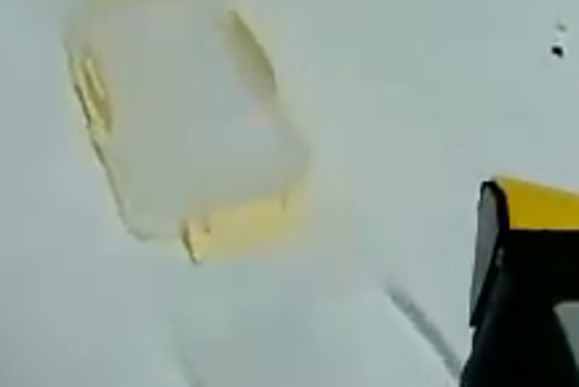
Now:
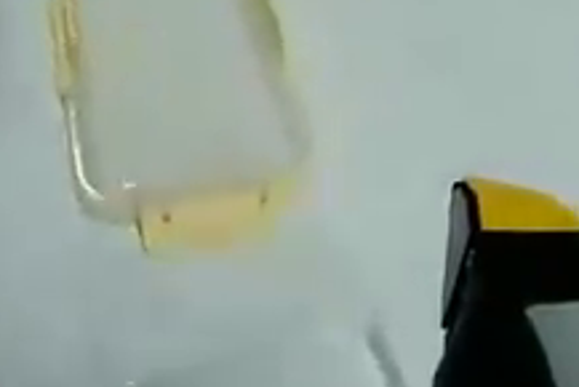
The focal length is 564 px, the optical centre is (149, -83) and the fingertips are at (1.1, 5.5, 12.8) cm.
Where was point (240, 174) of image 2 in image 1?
[259, 186]
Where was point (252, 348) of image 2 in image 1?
[294, 320]
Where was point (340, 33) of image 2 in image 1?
[322, 59]
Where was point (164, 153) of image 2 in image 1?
[190, 180]
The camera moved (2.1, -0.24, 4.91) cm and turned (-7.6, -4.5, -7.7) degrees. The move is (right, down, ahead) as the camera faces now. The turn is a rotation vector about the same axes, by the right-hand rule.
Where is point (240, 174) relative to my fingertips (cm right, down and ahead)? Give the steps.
Same point in image 1: (259, 186)
Lens distortion: too large to triangulate
Depth ≈ 22.8 cm
Right of the camera ≈ 4.0 cm
Down from the camera ≈ 11.3 cm
From the fingertips = (right, down, depth) − fingertips = (4.0, 11.3, 22.8) − (1.1, 5.5, 12.8) = (2.9, 5.8, 10.0) cm
Between the fingers? no
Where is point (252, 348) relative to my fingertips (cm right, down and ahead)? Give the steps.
Same point in image 1: (294, 320)
Lens distortion: large, but it mostly cancels out here
With the camera's turn undone = (294, 320) rotated by (7.6, 4.5, 7.7) degrees = (281, 240)
Parallax in y = 240 − 348 = -108 px
Pixels from centre = 240 − (-83) = 323 px
Depth = (focal length × move down − pixels from centre × move ahead) / parallax = (564 × (-0.24) − 323 × 4.91) / (-108) = (-135.36 − 1585.93) / (-108) = -1721.29 / (-108) = 15.9 cm
Right of the camera ≈ 3.7 cm
Down from the camera ≈ 15.7 cm
From the fingertips = (right, down, depth) − fingertips = (3.7, 15.7, 15.9) − (1.1, 5.5, 12.8) = (2.6, 10.2, 3.1) cm
Between the fingers? no
